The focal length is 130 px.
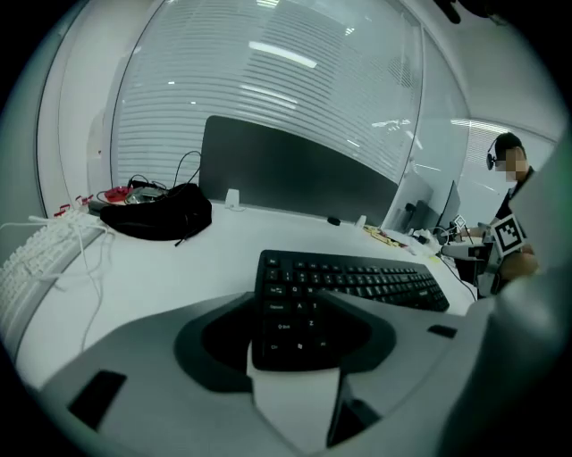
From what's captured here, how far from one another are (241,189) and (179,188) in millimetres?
180

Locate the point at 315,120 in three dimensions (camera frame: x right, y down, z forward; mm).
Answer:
(90, -343, 353)

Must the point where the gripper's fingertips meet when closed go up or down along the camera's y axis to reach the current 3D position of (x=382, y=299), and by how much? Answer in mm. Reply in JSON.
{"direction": "down", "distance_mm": 35}

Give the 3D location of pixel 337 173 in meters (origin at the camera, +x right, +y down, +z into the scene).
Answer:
(0.174, -0.188, 0.425)

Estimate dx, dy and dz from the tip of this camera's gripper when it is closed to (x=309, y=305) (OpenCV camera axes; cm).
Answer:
(1.8, 3.4, 2.8)

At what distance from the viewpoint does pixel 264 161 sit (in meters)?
0.35

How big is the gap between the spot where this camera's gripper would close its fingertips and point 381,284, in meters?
0.16

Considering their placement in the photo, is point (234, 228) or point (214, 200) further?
point (214, 200)

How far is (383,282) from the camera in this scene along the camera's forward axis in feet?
0.59

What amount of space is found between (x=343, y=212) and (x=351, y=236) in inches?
4.89

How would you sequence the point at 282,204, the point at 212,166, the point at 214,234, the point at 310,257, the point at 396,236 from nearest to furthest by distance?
the point at 310,257
the point at 214,234
the point at 212,166
the point at 282,204
the point at 396,236

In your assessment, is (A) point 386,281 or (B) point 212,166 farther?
(B) point 212,166

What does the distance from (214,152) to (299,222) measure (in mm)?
322

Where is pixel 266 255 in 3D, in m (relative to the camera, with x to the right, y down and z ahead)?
(-0.027, 0.038, 0.183)

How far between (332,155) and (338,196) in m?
0.15

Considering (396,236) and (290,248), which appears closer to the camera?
(290,248)

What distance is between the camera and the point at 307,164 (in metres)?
0.39

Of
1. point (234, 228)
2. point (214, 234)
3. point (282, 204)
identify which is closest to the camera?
point (214, 234)

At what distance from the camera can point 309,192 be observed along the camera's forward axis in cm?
43.7

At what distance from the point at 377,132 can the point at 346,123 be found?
0.17m

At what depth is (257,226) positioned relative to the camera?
0.33 m

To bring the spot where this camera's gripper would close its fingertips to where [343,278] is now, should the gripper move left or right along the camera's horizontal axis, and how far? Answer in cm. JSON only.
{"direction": "right", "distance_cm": 7.3}

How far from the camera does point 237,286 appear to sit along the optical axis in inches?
6.53

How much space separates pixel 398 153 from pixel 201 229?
2.685ft

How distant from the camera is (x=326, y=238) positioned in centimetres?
36.9

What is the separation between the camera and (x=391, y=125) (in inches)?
15.98

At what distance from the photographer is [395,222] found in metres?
0.67
